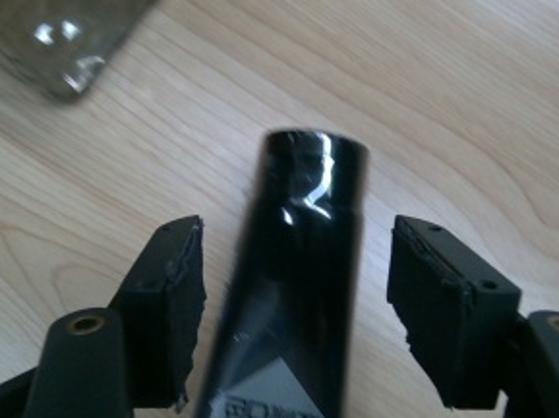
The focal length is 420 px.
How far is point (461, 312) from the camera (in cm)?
7.0
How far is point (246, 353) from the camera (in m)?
0.118
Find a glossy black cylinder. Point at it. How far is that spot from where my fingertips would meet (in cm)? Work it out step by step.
Where the fingertips would meet: pixel (293, 248), depth: about 11.2 cm
Glossy black cylinder: pixel (271, 405), depth: about 11.5 cm
Forward = object depth - fingertip depth = 11.5 - 11.2 = 0.3 cm
Right of the fingertips: about -0.6 cm
Down from the fingertips: about 4.3 cm
Straight-line distance = sqrt(forward^2 + right^2 + down^2) = sqrt(0.3^2 + (-0.6)^2 + 4.3^2) = 4.4 cm
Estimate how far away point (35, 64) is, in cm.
14.8
